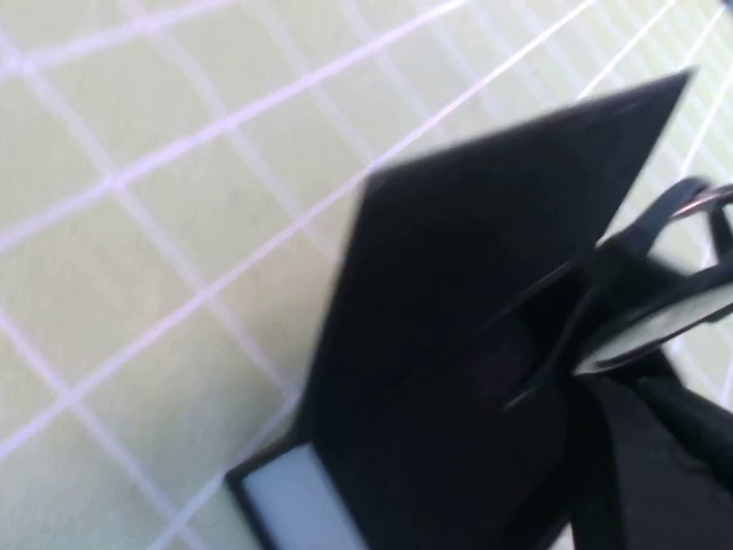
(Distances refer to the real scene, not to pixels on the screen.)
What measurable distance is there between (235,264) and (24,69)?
7.7 cm

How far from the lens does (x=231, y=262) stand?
20.6 cm

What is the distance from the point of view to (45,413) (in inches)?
6.30

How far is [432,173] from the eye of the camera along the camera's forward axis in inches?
5.23

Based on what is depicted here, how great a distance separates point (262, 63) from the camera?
0.25m

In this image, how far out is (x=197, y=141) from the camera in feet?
0.71

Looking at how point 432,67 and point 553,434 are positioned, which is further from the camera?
point 432,67

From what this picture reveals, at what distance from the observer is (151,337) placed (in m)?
0.18

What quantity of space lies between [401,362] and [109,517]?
79 millimetres

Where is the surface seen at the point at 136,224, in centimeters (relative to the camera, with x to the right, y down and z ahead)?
(-6.2, -1.7, 19.2)

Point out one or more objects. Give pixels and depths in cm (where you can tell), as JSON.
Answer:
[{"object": "glasses", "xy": [664, 311]}, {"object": "case", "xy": [458, 229], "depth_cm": 15.7}]

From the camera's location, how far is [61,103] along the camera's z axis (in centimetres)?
19.3

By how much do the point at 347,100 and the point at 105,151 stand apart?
0.338 ft

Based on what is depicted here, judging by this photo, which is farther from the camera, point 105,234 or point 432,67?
point 432,67

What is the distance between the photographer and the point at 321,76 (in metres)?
0.26

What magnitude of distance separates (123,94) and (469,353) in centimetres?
13.2

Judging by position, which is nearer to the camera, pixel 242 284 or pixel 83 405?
pixel 83 405

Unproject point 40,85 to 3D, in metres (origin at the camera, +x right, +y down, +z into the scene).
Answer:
(-0.088, -0.055, 0.191)
